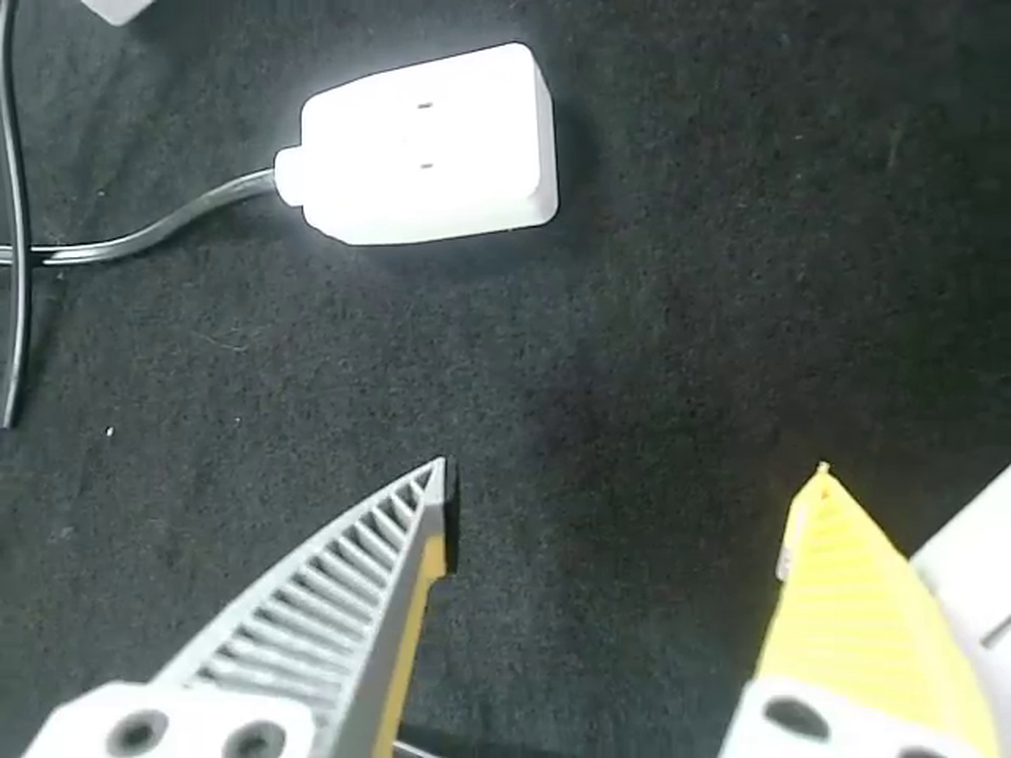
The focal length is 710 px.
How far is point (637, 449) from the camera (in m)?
0.120
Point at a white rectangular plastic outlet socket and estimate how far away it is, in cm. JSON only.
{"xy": [428, 146], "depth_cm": 11.7}
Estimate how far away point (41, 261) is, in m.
0.165
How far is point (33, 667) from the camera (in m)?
0.159
